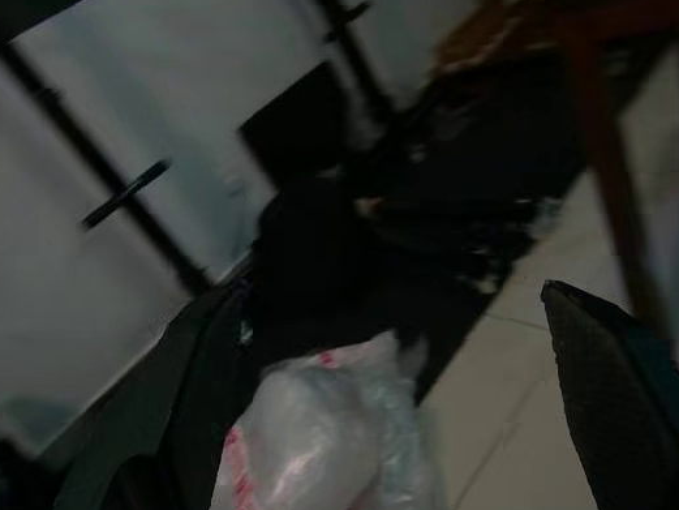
Operator: Given the surface at (434,457) and the surface at (635,211), return the one farther from the camera.
Robot: the surface at (434,457)
Operator: Given the surface at (422,461) and the surface at (68,128), return the one farther from the camera.
Robot: the surface at (68,128)
Operator: What's the z-distance of the surface at (361,497) from the camera?
Robot: about 939 millimeters
Operator: What distance is there between the surface at (434,457) and the surface at (316,389)?
Robot: about 286 millimeters
Operator: does the surface at (316,389) sit further than 2000 millimeters away from the lens
Robot: no
Operator: At what distance from the camera does the surface at (626,281) appear?
Robot: about 841 millimeters
Operator: Distance from the surface at (361,497) to the surface at (68,128)?
Robot: about 1057 millimeters
